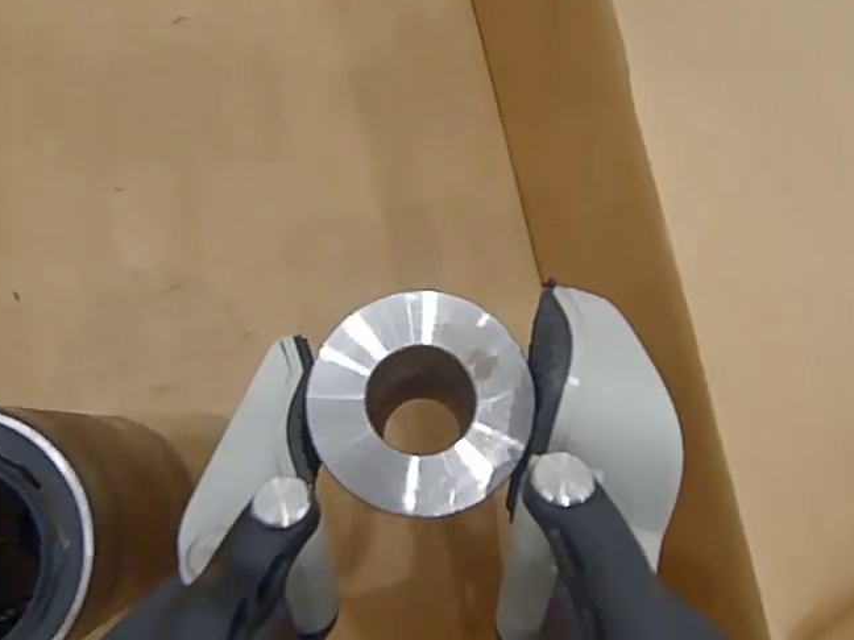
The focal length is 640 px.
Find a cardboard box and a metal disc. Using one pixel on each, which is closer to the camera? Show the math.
Cardboard box: pixel (70, 83), depth: about 18.9 cm
Metal disc: pixel (421, 344), depth: about 11.3 cm
Compare the depths: 11.3 < 18.9
Closer: metal disc
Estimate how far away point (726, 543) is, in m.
0.13
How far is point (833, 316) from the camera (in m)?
0.15
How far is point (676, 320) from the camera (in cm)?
13.3
